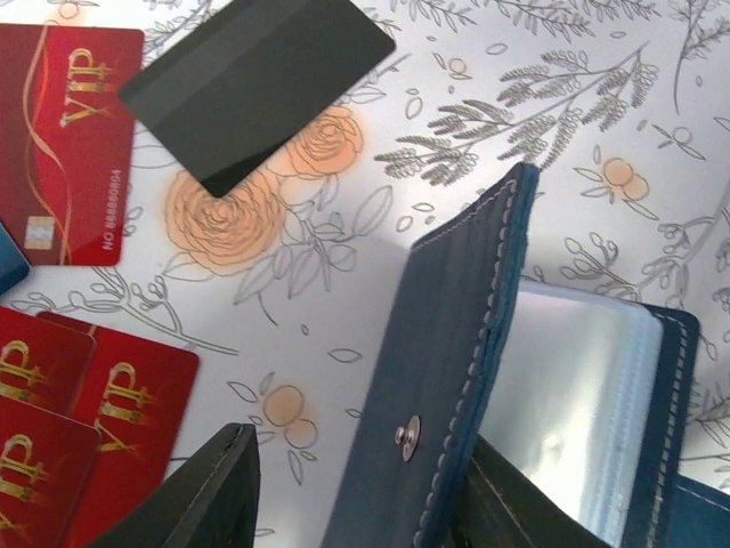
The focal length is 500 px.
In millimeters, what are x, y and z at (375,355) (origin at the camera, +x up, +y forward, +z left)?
(-26, 156, -3)

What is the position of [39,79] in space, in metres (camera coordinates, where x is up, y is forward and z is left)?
(0.067, 0.162, 0.112)

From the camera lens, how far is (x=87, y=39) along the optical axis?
0.546 feet

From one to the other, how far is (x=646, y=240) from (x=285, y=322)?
0.125 m

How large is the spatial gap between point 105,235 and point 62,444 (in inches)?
2.54

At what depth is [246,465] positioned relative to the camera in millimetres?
86

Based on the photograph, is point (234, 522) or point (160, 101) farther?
point (160, 101)

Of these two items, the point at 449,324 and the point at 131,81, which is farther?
the point at 131,81

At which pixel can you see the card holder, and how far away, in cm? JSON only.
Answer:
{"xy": [448, 343], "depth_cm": 9.7}

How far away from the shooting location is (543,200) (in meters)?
0.171

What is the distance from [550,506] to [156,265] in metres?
0.132

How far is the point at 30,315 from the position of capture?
0.146 meters

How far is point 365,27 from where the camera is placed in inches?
6.97

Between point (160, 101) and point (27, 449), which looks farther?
point (160, 101)

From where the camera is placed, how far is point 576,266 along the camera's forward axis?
6.60 inches

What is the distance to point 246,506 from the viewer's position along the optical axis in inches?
3.34

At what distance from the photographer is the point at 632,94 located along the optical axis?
0.597 feet
